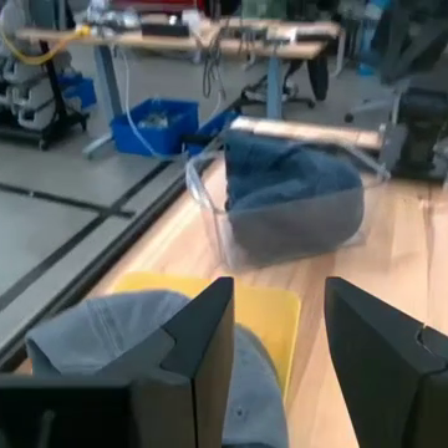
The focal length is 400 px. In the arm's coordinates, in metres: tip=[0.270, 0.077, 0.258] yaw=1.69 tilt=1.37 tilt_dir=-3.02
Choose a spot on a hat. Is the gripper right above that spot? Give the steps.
Hat: at (111, 342)
Where the gripper would land: below the picture
Gap right in the picture ≈ -0.101 m
Gap up in the picture ≈ 0.105 m
Picture right, in the arm's axes = (cos(yaw), sin(yaw)) = (cos(1.69), sin(1.69)) = (-0.119, 0.993)
Picture up, in the arm's axes = (-sin(yaw), cos(yaw)) = (-0.993, -0.119)
Move = gap right × picture right + gap up × picture up = -0.101 × (-0.119, 0.993) + 0.105 × (-0.993, -0.119) = (-0.092, -0.113) m
Target = tip + move = (0.270, 0.077) + (-0.092, -0.113) = (0.178, -0.036) m
Length of the move = √((-0.092)² + (-0.113)²) = 0.146 m
Lined up (within 0.02 m)? 0.146 ≥ 0.02, so no
